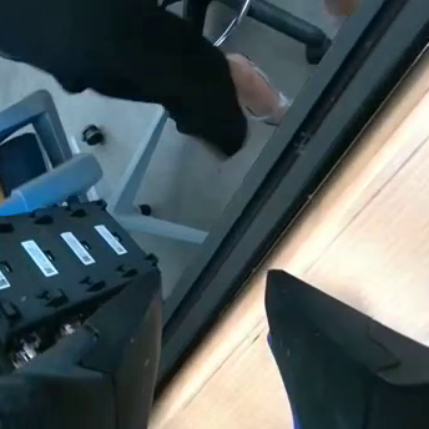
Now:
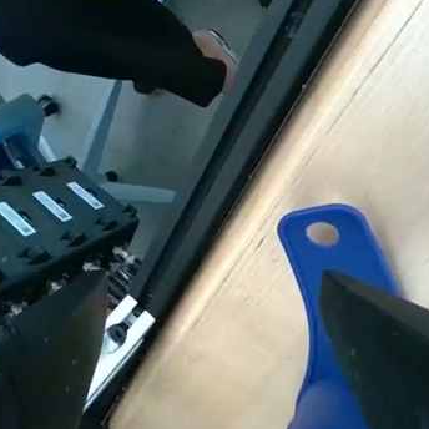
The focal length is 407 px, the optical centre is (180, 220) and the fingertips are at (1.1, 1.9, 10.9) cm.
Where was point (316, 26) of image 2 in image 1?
[325, 143]
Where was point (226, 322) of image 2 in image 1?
[217, 409]
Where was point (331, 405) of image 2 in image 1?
out of view
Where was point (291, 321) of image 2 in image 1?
[278, 421]
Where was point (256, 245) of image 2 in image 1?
[251, 340]
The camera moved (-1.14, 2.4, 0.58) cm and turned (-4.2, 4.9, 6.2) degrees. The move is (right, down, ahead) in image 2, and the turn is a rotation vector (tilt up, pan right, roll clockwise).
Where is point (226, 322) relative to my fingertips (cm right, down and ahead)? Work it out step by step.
Match in image 1: (217, 409)
Lens distortion: small
With the camera's turn undone = (217, 409) rotated by (4.2, -4.9, -6.2) degrees = (199, 370)
Shift in y = 370 - 322 = 48 px
Pixels from centre = 370 - 220 = 150 px
Depth = (focal length * move down - pixels from centre * move ahead) / shift = (407 * 2.4 - 150 * 0.58) / 48 = (976.8 - 87) / 48 = 889.8 / 48 = 18.5 cm
Right of the camera = (x - centre x) * depth / focal length = (226 - 180) * 18.5 / 407 = 2.1 cm
Down from the camera = (y - centre y) * depth / focal length = (322 - 220) * 18.5 / 407 = 4.6 cm
Offset = (right, down, depth) - fingertips = (2.1, 4.6, 18.5) - (1.1, 1.9, 10.9) = (1.0, 2.7, 7.6) cm
Would closing now pinch that exact spot? no
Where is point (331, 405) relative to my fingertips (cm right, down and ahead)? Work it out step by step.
Match in image 1: out of view, so can't triangulate
Depth ~ 14.4 cm
Right of the camera = (x - centre x) * depth / focal length = (331 - 180) * 14.4 / 407 = 5.3 cm
Down from the camera = (y - centre y) * depth / focal length = (405 - 220) * 14.4 / 407 = 6.5 cm
Offset = (right, down, depth) - fingertips = (5.3, 6.5, 14.4) - (1.1, 1.9, 10.9) = (4.2, 4.6, 3.5) cm
Would closing now pinch that exact spot? no
